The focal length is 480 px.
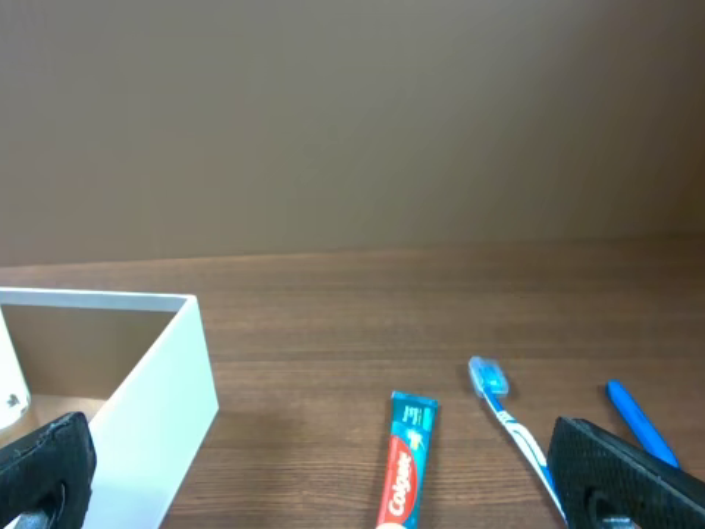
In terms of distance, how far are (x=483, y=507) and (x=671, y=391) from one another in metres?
0.196

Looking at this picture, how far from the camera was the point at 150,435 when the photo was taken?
263 mm

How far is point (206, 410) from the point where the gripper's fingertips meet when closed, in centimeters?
27.9

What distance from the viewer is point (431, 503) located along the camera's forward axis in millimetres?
292

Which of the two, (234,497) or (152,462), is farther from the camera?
(234,497)

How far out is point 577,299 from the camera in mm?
506

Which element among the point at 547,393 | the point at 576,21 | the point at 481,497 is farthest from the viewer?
the point at 576,21

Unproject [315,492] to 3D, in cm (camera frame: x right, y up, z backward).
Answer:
(-2.4, -14.4, -29.9)

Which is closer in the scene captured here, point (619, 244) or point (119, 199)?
point (119, 199)

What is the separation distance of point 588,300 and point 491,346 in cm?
14.1

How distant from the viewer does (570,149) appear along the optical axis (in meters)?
0.591

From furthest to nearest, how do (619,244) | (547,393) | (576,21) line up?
(619,244) > (576,21) > (547,393)

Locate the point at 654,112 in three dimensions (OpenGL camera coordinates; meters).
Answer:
(0.359, 0.181, -0.576)

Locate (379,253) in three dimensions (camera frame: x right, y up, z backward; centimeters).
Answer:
(3.4, 1.4, -62.1)

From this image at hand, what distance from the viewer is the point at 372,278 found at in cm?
55.8

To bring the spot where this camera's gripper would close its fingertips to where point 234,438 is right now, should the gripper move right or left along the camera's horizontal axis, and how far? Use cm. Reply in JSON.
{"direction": "left", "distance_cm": 8.1}

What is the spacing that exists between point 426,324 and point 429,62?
29.1 centimetres

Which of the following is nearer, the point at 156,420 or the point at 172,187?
the point at 156,420

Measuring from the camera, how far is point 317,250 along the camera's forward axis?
2.076 feet

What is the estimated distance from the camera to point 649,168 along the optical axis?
0.609 metres

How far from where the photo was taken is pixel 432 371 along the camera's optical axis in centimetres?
40.5

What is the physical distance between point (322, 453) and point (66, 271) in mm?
462

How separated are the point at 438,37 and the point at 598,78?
195 mm

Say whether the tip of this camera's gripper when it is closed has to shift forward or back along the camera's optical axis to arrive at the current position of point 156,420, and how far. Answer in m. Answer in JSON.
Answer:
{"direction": "forward", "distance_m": 0.173}

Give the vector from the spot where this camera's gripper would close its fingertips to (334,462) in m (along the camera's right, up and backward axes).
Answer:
(-0.009, -0.098, -0.225)

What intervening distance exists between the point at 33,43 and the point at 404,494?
0.570 meters

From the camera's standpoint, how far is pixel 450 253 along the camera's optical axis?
61.6cm
